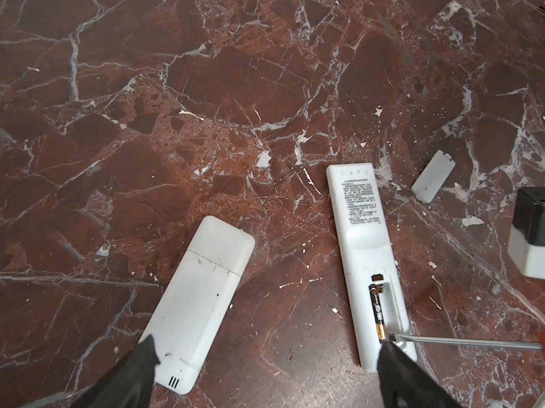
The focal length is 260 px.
please estimate depth for the spot at (12,340)
Measure in millimeters. Just the number.

199

Can you tell if the spot at (446,279) is closer to the camera than the spot at (16,335)? Return a boolean.

False

Which is further into the scene, the spot at (241,356) or the spot at (49,60)?

spot at (49,60)

Given the spot at (466,178) and the spot at (115,238), return the one farther from the camera.

spot at (466,178)

Estimate how far the spot at (446,279) lies from the spot at (115,238) in the physical scene. Measure in millimeters. Just the number.

331

Please give distance of the spot at (16,335) from the spot at (12,340). Measure in millimeters. Just the number.

4

